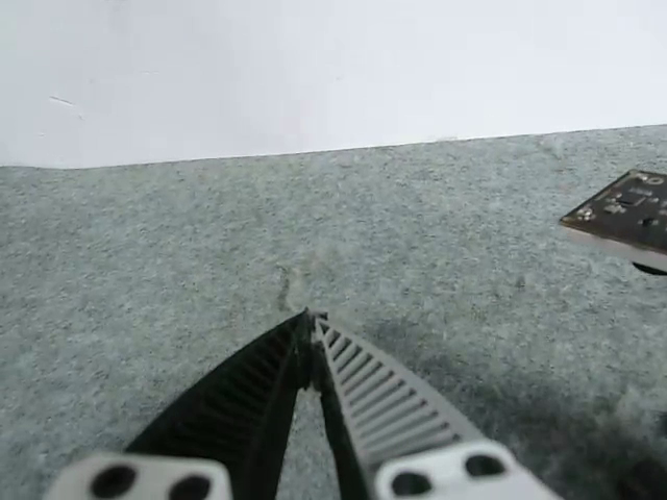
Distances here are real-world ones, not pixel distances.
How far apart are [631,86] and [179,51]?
39.1 cm

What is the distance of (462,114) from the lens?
427mm

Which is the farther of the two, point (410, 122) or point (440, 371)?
point (410, 122)

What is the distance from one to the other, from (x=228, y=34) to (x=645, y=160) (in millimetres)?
356

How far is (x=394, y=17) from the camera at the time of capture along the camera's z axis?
0.384 m

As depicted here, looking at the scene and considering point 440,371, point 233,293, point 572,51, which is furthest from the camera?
point 572,51

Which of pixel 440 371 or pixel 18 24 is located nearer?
pixel 440 371

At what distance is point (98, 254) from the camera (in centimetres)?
36.4

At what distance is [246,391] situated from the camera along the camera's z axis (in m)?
0.098

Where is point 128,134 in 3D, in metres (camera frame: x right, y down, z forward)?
(-0.206, -0.117, 0.473)

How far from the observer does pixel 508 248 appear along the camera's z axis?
1.017ft

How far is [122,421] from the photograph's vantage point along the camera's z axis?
0.791 feet

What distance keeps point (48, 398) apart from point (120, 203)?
0.682ft

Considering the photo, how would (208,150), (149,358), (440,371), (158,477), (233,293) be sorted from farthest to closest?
(208,150)
(233,293)
(149,358)
(440,371)
(158,477)

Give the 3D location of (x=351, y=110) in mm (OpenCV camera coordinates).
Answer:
(16, -130, 435)

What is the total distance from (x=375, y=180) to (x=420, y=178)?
0.123 feet

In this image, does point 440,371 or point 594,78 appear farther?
point 594,78

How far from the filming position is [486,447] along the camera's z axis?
0.077m

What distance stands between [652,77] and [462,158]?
17.0 cm

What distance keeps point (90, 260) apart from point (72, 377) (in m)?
0.116

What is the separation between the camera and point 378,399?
9.5cm

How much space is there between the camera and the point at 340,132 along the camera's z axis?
449mm

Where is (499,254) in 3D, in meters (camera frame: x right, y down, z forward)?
(0.108, 0.002, 0.306)
